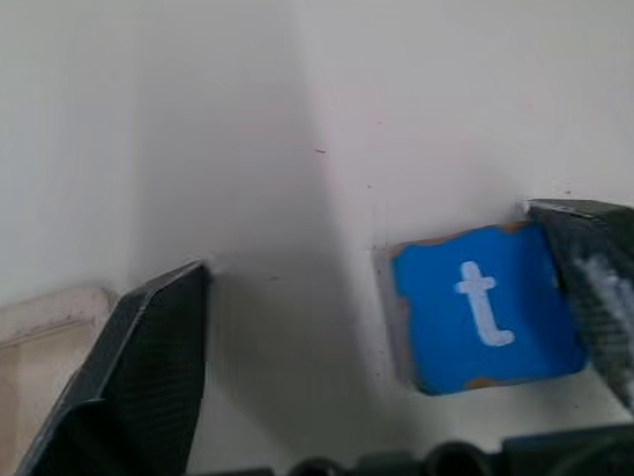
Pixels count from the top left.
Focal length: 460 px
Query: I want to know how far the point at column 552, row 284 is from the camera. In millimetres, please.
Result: The point at column 552, row 284 sits about 91 millimetres away.
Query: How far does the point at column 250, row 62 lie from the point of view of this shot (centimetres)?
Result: That's 12.3 centimetres.
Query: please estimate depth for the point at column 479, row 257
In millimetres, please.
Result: Somewhere near 95 millimetres.
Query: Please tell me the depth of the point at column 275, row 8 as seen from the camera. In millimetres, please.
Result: Maybe 126 millimetres.
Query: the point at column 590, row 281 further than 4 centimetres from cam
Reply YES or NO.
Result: YES.
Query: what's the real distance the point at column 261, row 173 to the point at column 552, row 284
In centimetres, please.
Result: Around 6.9 centimetres, point to point.
